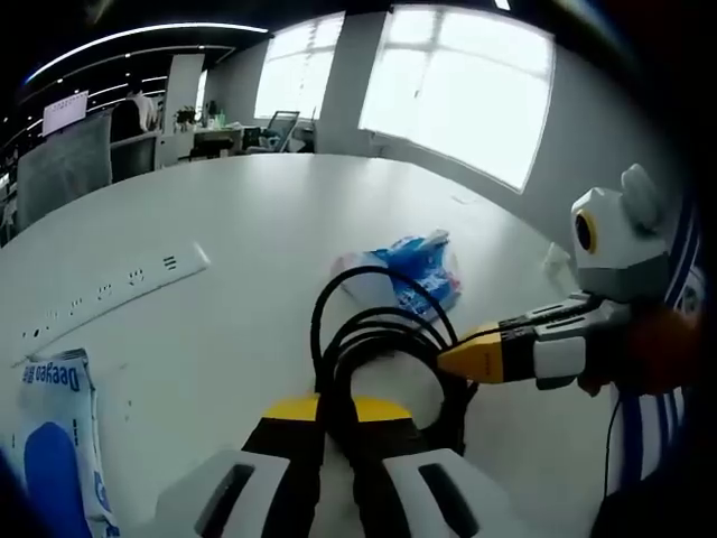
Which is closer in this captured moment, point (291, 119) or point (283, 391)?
point (283, 391)

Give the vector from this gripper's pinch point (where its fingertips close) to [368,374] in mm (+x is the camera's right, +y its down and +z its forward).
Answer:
(17, 12, 35)

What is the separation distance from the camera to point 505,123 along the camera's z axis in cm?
120.3

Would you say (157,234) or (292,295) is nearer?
(292,295)

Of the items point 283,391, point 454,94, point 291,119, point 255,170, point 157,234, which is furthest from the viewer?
point 291,119

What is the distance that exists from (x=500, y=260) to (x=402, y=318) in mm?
276

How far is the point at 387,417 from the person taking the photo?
8.5 centimetres

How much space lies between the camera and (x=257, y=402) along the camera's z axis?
13.1cm

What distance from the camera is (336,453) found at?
0.376 feet

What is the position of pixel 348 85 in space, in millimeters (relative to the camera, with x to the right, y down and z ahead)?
(16, -2247, 1989)

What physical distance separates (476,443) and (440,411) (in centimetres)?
4.1

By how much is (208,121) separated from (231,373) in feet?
10.847

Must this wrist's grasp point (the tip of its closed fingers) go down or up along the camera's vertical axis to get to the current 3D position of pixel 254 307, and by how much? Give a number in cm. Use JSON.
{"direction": "up", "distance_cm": 3.2}

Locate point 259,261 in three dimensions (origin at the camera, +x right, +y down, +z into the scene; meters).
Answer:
(-0.092, -0.025, 0.237)

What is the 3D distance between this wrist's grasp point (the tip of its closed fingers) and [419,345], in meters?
0.068

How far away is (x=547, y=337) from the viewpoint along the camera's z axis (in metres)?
0.082

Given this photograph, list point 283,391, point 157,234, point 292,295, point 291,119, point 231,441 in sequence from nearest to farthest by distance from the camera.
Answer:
point 231,441 < point 283,391 < point 292,295 < point 157,234 < point 291,119

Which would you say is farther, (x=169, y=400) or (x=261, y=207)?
(x=261, y=207)

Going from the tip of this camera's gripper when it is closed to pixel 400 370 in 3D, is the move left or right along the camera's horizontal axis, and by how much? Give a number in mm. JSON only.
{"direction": "right", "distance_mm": 42}

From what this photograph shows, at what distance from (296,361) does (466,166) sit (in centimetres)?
204.7

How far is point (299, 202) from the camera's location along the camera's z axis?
0.370 m

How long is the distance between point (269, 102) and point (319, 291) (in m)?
4.202

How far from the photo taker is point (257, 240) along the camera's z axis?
267 mm

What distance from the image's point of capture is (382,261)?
0.675ft

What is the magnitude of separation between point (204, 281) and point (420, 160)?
2.172 m

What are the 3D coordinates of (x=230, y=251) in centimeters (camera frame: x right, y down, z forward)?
(-13.1, -3.8, 24.3)

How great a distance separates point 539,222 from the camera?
129.7cm
